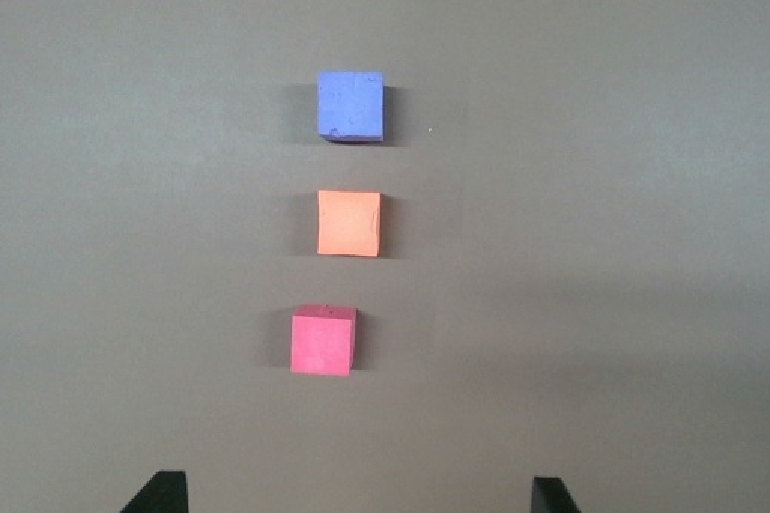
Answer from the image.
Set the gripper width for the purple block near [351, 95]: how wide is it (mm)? Roughly 60mm.
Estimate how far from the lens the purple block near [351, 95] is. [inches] About 21.6in from the camera.
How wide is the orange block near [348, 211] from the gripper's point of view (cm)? The orange block near [348, 211]: about 5.9cm.
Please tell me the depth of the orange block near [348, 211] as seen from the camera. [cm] About 57.0cm.
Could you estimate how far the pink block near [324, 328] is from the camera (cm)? I'd estimate 58.5cm.
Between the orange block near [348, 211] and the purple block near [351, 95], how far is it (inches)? Looks like 4.3in.
